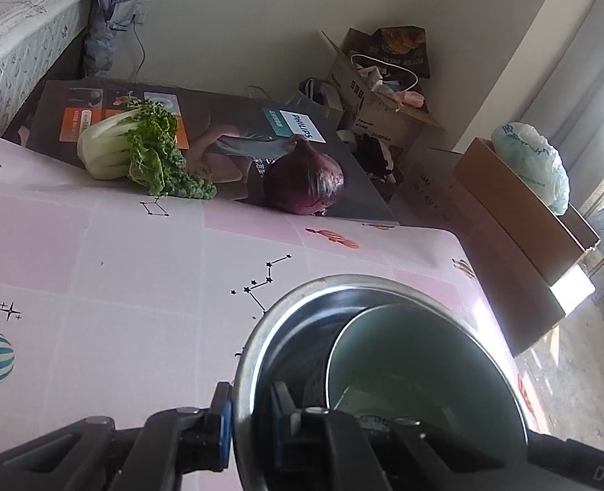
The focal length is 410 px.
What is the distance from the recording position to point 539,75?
4.040ft

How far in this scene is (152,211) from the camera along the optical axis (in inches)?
14.67

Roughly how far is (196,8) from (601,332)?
247.2 cm

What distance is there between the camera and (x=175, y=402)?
0.830 feet

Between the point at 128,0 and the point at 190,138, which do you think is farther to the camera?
the point at 128,0

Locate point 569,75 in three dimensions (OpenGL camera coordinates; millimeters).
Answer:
(969, 632, -1165)

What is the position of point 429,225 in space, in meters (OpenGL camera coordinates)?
(0.342, 0.059, -1.070)

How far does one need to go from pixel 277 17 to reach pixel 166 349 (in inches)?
62.71

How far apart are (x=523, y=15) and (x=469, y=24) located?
261mm

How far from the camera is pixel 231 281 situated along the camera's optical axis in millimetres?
347

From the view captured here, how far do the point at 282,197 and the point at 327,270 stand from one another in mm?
138

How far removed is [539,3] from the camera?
1047 mm

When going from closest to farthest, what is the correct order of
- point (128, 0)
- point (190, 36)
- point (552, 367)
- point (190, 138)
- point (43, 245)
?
point (43, 245), point (190, 138), point (128, 0), point (552, 367), point (190, 36)

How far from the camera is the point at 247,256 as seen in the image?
37.6cm

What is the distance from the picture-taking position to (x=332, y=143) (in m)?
0.755

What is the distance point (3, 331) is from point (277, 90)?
1684 mm

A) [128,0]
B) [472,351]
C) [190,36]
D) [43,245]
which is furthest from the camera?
[190,36]

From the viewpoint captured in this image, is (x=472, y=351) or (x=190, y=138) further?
(x=190, y=138)

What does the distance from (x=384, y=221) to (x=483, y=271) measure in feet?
1.569

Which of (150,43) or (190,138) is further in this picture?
(150,43)

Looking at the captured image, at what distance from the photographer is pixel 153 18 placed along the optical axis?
1.394m

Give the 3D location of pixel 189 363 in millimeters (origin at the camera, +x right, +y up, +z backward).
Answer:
(-79, -84, -278)

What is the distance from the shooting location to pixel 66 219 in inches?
12.74
